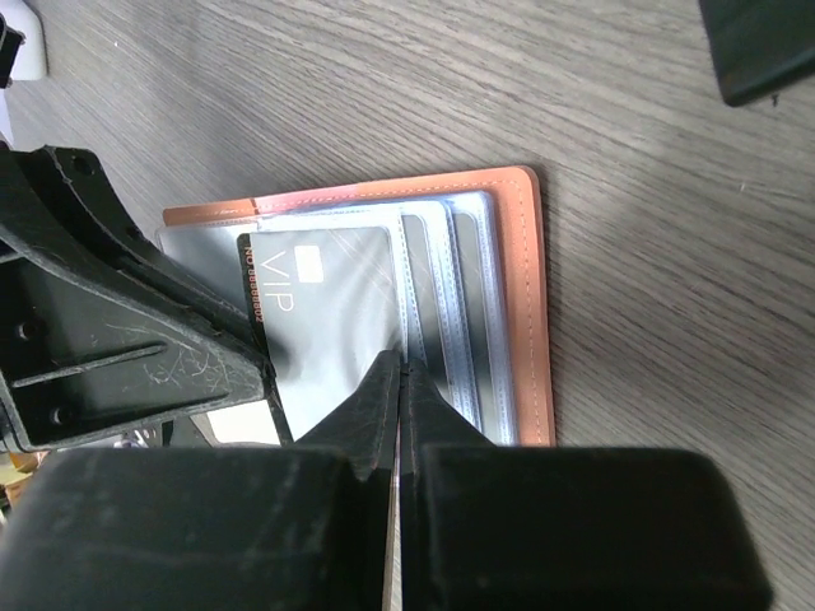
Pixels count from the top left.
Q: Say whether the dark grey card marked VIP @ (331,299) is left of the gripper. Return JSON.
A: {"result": true}
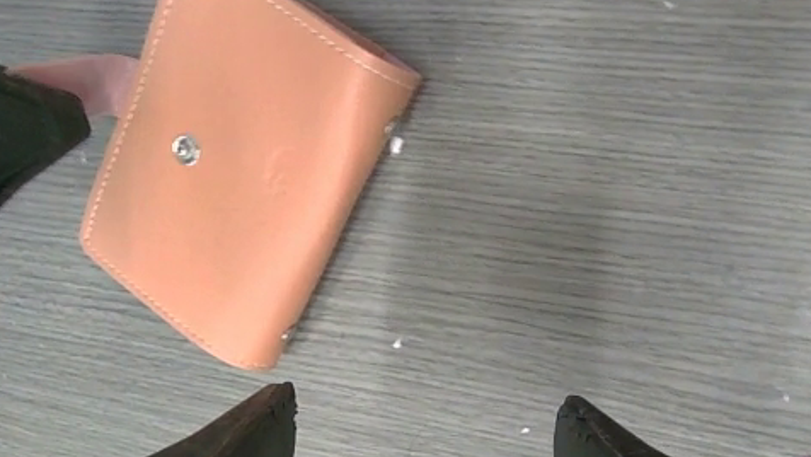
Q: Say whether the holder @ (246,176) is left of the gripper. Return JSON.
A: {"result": true}
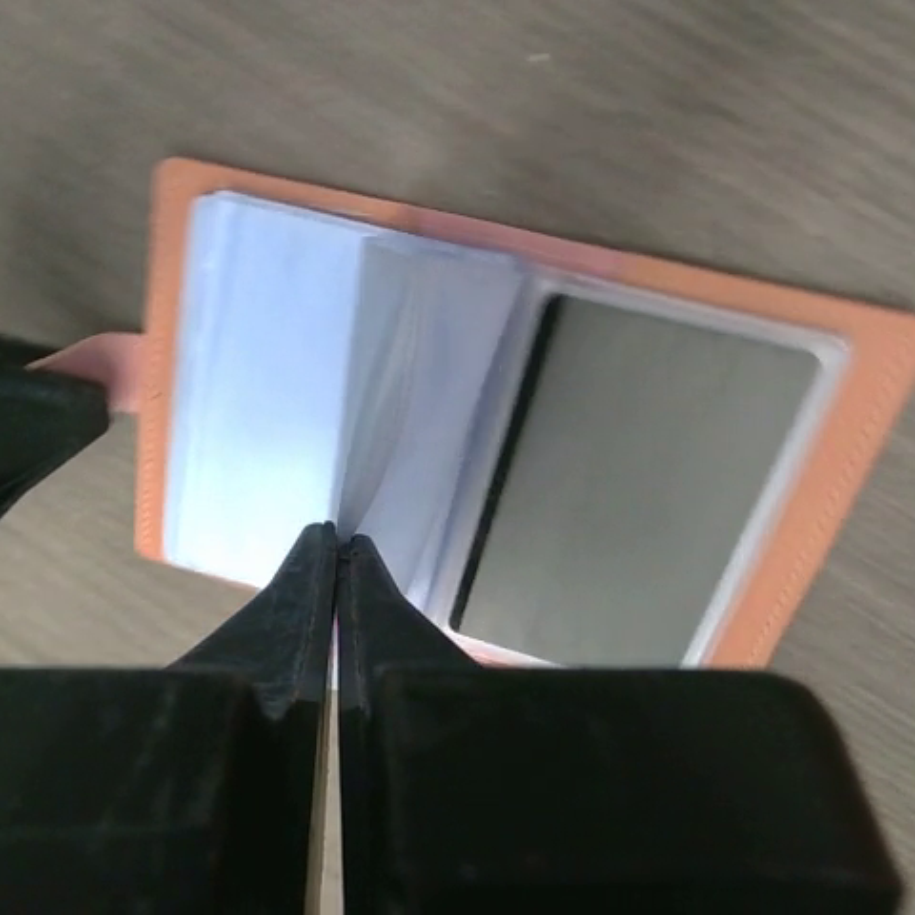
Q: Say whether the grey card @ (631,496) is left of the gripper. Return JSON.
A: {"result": false}
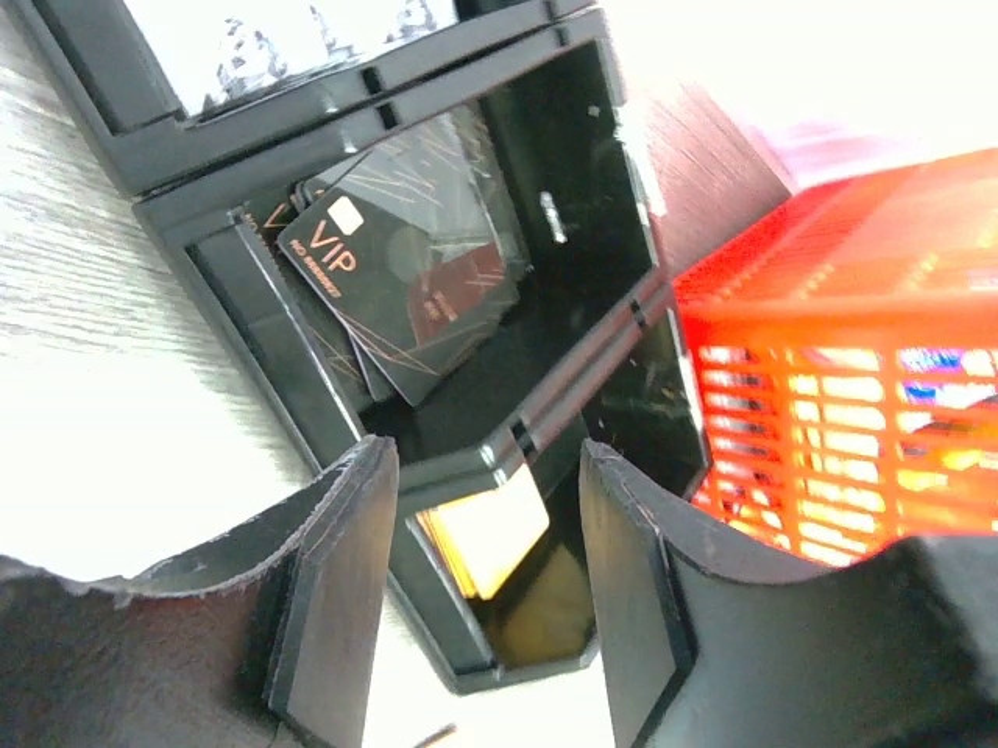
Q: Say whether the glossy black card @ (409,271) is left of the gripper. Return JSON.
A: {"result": true}
